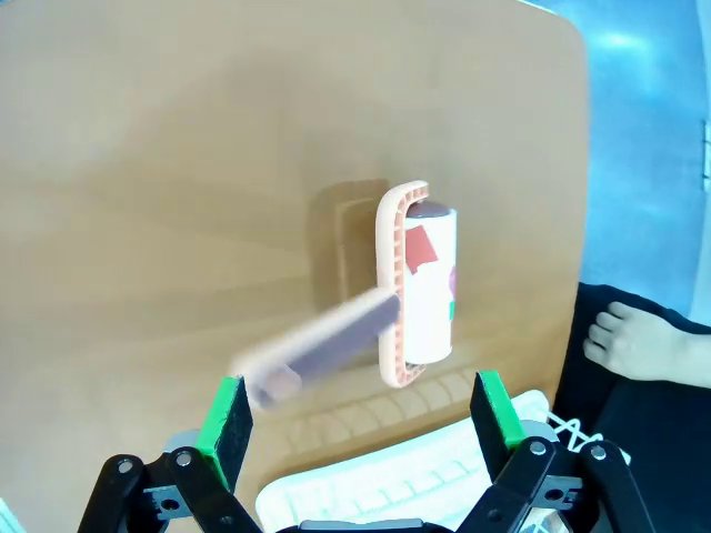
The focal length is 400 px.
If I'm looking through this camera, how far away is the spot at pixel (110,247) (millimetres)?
Approximately 212 millimetres.
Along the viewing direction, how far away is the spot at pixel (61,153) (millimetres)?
Depth: 184 millimetres.
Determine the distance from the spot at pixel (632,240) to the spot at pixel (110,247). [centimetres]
Looks like 227.6 centimetres.
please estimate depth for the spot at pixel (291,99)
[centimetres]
Approximately 22.7 centimetres.
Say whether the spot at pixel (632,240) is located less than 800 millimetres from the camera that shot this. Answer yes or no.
No.
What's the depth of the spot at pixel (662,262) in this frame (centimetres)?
I'd estimate 200.6 centimetres.
